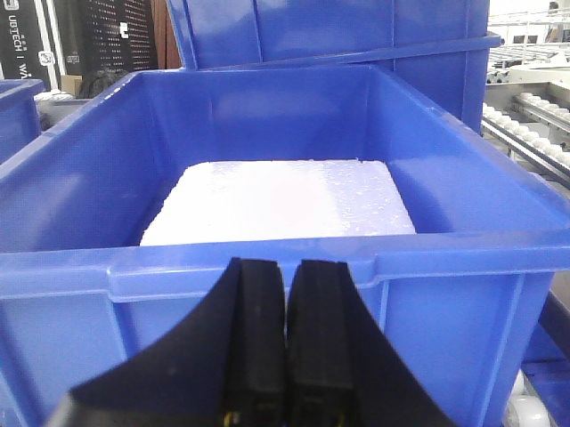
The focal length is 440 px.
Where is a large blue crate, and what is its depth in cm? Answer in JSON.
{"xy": [434, 42], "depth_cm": 61.3}
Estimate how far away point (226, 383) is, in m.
0.07
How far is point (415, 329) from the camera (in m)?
0.24
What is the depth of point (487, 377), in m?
0.26
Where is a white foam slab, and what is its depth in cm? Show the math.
Pixel: (223, 200)
Edges: (164, 204), (398, 194)
Size in pixels = √((398 − 164)² + (204 − 194)²) = 234 px
Real size ≈ 23.9 cm
Depth = focal length × real size / size in pixels = 440 × 23.9 / 234 = 44.9 cm
